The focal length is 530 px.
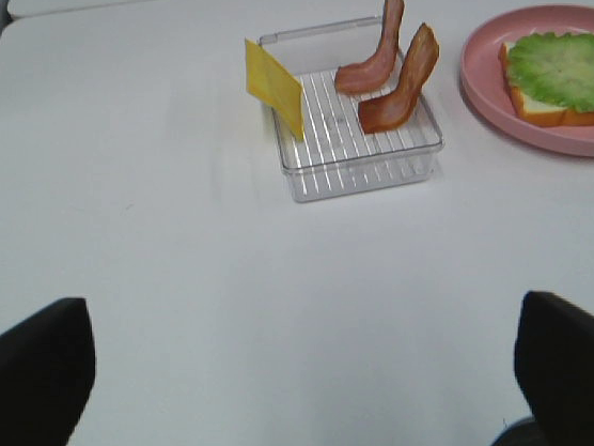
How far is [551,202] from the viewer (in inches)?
17.04

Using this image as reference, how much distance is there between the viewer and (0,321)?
40.9 cm

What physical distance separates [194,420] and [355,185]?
0.715 feet

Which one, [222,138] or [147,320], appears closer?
[147,320]

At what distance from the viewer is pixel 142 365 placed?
0.38 metres

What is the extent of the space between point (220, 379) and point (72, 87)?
377mm

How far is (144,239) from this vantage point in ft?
1.46

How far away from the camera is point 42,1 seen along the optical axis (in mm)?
686

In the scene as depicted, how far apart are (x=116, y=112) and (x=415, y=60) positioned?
303 mm

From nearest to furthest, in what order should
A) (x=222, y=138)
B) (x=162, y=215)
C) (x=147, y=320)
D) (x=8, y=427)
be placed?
(x=8, y=427) → (x=147, y=320) → (x=162, y=215) → (x=222, y=138)

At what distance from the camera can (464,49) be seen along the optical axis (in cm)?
51.6

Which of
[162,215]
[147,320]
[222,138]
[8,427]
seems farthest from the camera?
[222,138]

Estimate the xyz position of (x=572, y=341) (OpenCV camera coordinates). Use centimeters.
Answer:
(5.2, 2.2, 10.1)

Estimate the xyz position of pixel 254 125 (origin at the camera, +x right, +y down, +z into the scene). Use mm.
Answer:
(-42, -96, 515)

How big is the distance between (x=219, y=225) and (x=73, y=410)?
1.100ft

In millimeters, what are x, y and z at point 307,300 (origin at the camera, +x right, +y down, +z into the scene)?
(8, 57, 399)

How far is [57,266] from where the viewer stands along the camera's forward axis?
0.43 metres

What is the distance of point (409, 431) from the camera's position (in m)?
0.34

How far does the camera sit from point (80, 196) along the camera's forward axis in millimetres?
477

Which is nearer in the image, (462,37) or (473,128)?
(473,128)

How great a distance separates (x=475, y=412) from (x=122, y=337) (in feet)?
0.81

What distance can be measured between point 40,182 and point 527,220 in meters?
0.43

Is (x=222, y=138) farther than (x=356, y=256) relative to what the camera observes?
Yes
